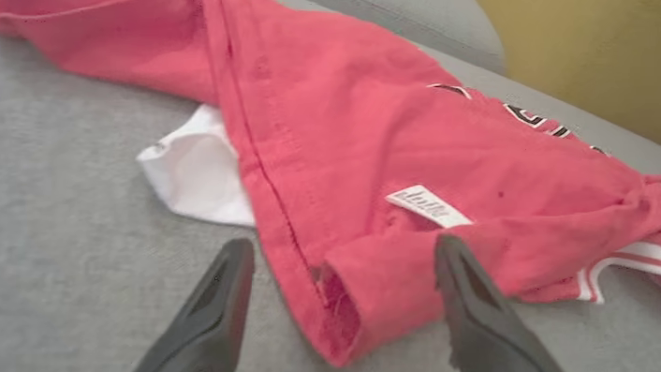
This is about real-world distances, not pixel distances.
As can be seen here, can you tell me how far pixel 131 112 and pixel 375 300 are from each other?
4.75 inches

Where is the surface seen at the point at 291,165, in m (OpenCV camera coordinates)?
(-0.015, -0.008, 0.180)

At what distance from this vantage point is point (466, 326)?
7.8 cm

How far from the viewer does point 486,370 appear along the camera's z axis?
0.075 m

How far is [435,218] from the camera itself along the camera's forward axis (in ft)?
0.599

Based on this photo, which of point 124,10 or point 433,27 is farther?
point 433,27

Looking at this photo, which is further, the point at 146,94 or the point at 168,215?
the point at 146,94

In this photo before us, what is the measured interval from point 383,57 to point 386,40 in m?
0.040

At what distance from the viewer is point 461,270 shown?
0.290 ft

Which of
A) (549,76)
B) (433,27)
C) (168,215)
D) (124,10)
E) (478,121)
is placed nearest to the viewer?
(168,215)

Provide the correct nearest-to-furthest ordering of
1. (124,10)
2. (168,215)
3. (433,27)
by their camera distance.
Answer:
(168,215), (124,10), (433,27)

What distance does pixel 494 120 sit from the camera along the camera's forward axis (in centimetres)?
25.3

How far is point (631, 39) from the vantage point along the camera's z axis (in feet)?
1.952

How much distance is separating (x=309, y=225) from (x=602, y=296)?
16.8 centimetres

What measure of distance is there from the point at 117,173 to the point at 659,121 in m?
0.809

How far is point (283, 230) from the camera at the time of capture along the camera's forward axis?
166 millimetres

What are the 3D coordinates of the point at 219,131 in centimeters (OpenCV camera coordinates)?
(-4.4, -2.2, 18.6)

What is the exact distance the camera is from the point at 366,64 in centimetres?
22.9

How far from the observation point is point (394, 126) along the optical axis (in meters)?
0.206

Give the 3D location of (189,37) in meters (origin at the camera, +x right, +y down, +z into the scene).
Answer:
(-0.058, -0.061, 0.195)

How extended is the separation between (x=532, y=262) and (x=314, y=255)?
9.5cm

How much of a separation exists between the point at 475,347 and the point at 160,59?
0.542ft

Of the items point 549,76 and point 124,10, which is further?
point 549,76
